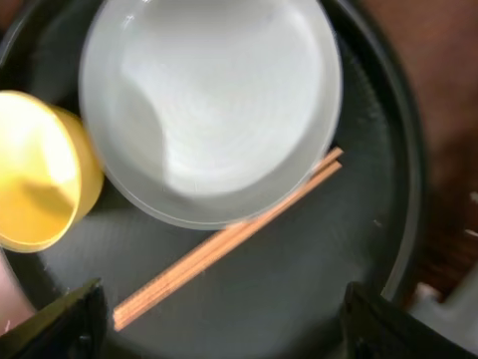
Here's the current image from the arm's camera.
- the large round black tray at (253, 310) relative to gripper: 24 mm right / 138 mm down / 125 mm forward
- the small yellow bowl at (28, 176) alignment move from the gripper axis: 184 mm left / 52 mm down
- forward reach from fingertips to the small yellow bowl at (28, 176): 202 mm
